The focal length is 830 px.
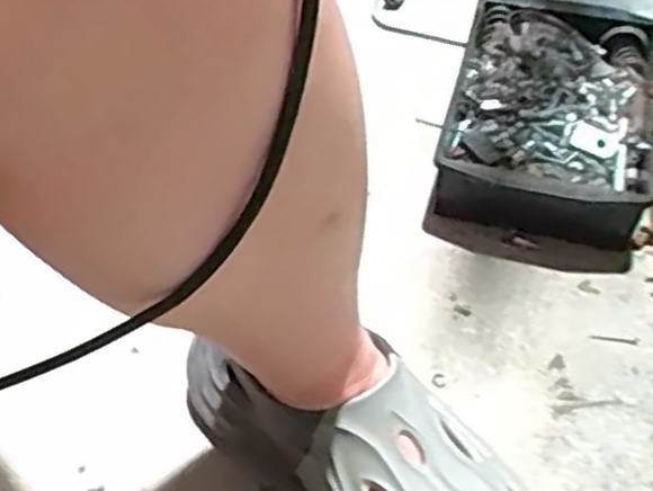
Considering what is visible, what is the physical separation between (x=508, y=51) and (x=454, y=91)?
0.072 meters

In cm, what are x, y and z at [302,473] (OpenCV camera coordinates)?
(-1.5, 14.5, 52.9)

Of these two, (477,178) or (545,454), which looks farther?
(477,178)

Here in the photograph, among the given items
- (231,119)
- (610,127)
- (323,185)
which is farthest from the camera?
(610,127)

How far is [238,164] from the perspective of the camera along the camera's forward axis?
24.7 centimetres

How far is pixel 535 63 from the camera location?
777mm

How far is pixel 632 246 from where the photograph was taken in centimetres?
70.0

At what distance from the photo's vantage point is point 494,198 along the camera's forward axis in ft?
2.258

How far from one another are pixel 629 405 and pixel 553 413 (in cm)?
5.7

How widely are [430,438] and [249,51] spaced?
349mm

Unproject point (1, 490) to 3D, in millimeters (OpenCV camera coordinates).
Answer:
(-228, 172, 578)

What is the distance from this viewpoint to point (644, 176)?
68.8 cm

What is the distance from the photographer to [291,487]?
1.841 feet

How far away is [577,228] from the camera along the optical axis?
691mm

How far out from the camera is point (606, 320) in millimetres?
667

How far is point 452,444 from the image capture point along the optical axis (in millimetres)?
516

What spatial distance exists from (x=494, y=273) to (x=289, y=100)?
1.589ft

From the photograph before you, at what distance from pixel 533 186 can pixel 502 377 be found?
0.498ft

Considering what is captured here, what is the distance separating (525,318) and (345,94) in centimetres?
41.5

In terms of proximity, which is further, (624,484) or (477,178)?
(477,178)

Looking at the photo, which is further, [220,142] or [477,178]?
[477,178]

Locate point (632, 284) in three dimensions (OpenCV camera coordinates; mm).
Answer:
(250, 32, 690)

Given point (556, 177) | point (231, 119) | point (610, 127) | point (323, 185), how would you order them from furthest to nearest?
point (610, 127) → point (556, 177) → point (323, 185) → point (231, 119)
